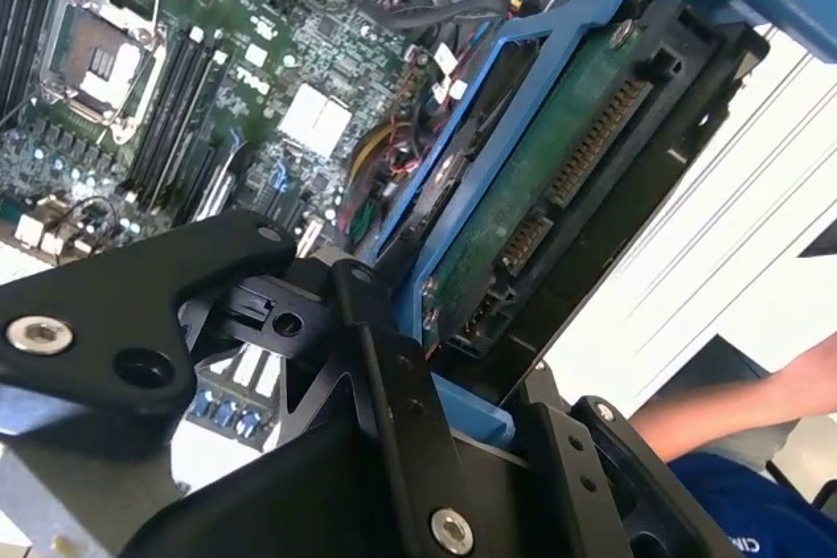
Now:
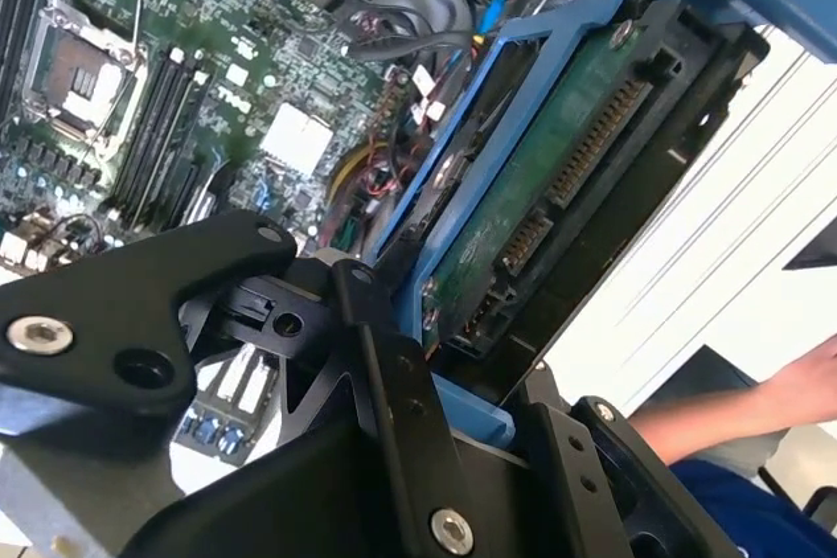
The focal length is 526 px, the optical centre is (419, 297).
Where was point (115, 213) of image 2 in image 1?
[132, 196]
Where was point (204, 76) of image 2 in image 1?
[223, 55]
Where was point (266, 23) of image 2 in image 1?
[286, 2]
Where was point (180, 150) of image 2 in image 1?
[198, 131]
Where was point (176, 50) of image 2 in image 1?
[196, 30]
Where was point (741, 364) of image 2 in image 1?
[752, 354]
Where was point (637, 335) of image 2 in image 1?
[652, 322]
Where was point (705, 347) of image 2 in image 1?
[717, 336]
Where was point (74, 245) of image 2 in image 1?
[90, 228]
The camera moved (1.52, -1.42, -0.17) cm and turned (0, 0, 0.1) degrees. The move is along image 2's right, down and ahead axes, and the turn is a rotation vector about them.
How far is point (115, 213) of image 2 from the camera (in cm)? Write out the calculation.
In image 1: (132, 196)
Lens distortion: small
Corrected for the turn = (132, 196) rotated by (0, 0, -0.1) degrees = (132, 197)
Disparity in x = 132 − 115 = 17 px
Pixels from centre = 132 − 419 = -287 px
Depth = (focal length × move right − pixels from centre × move ahead) ÷ disparity = (526 × 1.52 − (-287) × (-0.17)) ÷ 17 = (799.52 − 48.79) ÷ 17 = 750.73 ÷ 17 = 44.2 cm
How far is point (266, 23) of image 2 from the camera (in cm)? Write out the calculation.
In image 1: (286, 2)
Lens distortion: small
Corrected for the turn = (286, 2) rotated by (0, 0, -0.1) degrees = (285, 2)
Disparity in y = 2 − 23 = -21 px
Pixels from centre = 2 − 297 = -295 px
Depth = (focal length × move down − pixels from centre × move ahead) ÷ disparity = (526 × (-1.42) − (-295) × (-0.17)) ÷ (-21) = (-746.92 − 50.15) ÷ (-21) = -797.07 ÷ (-21) = 38.0 cm
